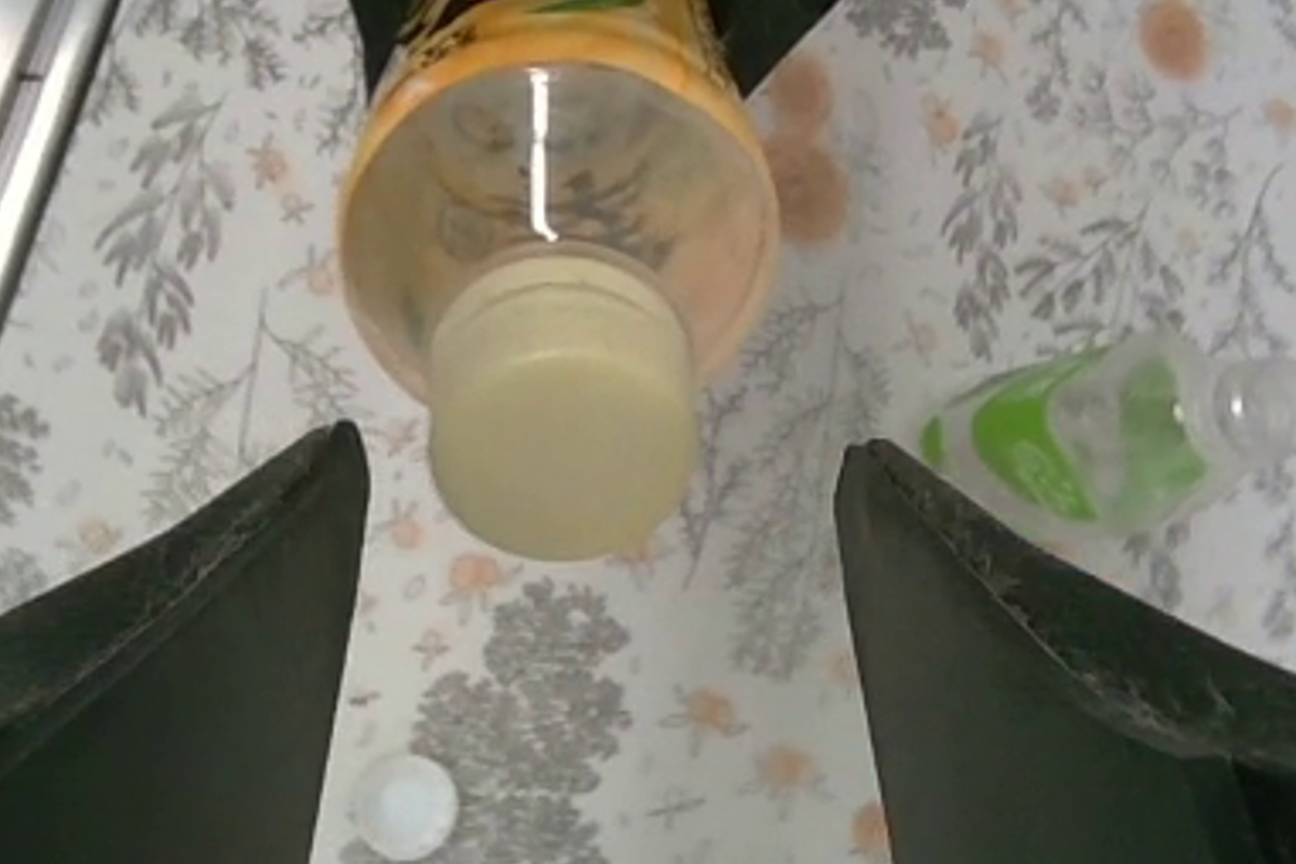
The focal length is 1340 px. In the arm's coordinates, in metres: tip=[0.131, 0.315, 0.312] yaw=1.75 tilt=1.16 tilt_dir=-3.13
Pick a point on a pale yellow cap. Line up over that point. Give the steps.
Pale yellow cap: at (562, 430)
Going straight down, the gripper lands at: (596, 469)
Offset right in the picture ≈ -0.005 m
Offset up in the picture ≈ 0.004 m
Picture right, in the arm's axes = (cos(yaw), sin(yaw)) = (cos(1.75), sin(1.75)) = (-0.178, 0.984)
Picture up, in the arm's axes = (-sin(yaw), cos(yaw)) = (-0.984, -0.178)
Move = offset right × picture right + offset up × picture up = -0.005 × (-0.178, 0.984) + 0.004 × (-0.984, -0.178) = (-0.003, -0.006) m
Target = tip + move = (0.131, 0.315) + (-0.003, -0.006) = (0.128, 0.309) m
Distance to move = √((-0.003)² + (-0.006)²) = 0.007 m
Lined up before moving (within 0.02 m)? 0.007 < 0.02, so yes
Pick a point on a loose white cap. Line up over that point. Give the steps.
Loose white cap: at (409, 811)
Going straight down, the gripper lands at: (596, 469)
Offset right in the picture ≈ 0.052 m, after correcting for the viewing angle (in raw pixels, the point is left of the landing spot)
Offset up in the picture ≈ -0.068 m
Picture right, in the arm's axes = (cos(yaw), sin(yaw)) = (cos(1.75), sin(1.75)) = (-0.178, 0.984)
Picture up, in the arm's axes = (-sin(yaw), cos(yaw)) = (-0.984, -0.178)
Move = offset right × picture right + offset up × picture up = 0.052 × (-0.178, 0.984) + (-0.068) × (-0.984, -0.178) = (0.058, 0.063) m
Target = tip + move = (0.131, 0.315) + (0.058, 0.063) = (0.189, 0.378) m
Distance to move = √(0.058² + 0.063²) = 0.086 m
Lined up before moving (within 0.02 m)? 0.086 ≥ 0.02, so no
